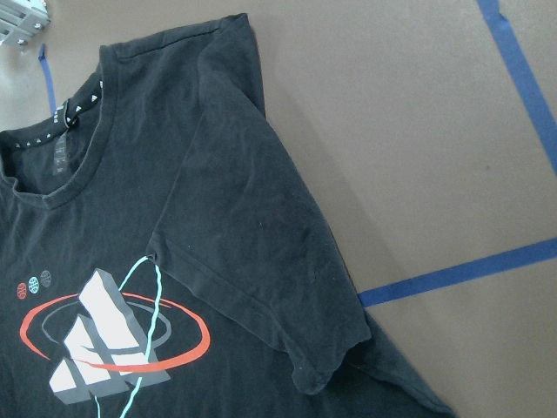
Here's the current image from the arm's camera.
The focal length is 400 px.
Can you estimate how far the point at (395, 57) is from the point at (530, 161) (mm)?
I get 104 mm.
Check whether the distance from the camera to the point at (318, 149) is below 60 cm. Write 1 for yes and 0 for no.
1
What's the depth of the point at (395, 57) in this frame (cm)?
Somewhere near 26.0 cm.
